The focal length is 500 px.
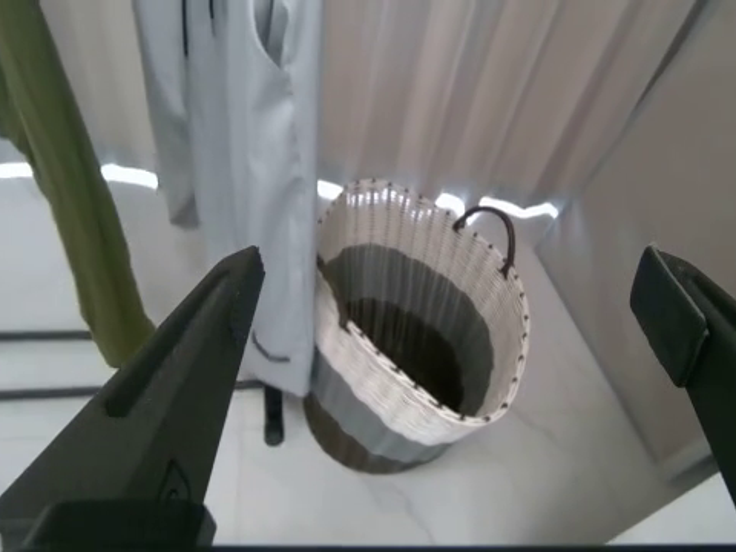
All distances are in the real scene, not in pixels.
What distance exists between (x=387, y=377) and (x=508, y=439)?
1.948 feet

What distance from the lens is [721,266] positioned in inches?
41.22

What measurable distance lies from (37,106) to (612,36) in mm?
1452

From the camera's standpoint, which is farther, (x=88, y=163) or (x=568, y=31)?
(x=568, y=31)

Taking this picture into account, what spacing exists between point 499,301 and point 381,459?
37.3cm

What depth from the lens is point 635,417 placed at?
48.64 inches

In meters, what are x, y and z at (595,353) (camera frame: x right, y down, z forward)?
(0.668, 0.228, 1.387)

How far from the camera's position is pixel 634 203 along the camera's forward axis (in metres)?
1.301

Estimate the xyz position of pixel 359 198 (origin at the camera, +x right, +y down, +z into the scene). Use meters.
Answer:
(-0.015, -0.157, 1.008)

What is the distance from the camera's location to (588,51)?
1.417m

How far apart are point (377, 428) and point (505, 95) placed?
3.711 feet

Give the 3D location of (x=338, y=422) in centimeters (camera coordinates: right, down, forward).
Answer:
(-5.3, 27.0, 91.6)

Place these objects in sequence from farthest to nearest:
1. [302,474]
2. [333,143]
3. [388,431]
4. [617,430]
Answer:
[333,143] → [617,430] → [302,474] → [388,431]

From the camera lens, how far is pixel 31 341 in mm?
1099

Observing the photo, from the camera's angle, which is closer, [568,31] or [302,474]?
[302,474]

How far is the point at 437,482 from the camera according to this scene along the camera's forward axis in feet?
3.422

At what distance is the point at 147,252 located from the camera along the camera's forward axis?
1321 millimetres

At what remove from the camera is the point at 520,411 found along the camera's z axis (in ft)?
3.973

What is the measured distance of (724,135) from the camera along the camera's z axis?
107.3 centimetres

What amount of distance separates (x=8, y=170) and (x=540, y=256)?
1.616 metres

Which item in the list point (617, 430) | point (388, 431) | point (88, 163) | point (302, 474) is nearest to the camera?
point (88, 163)

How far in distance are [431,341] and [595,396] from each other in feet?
1.764
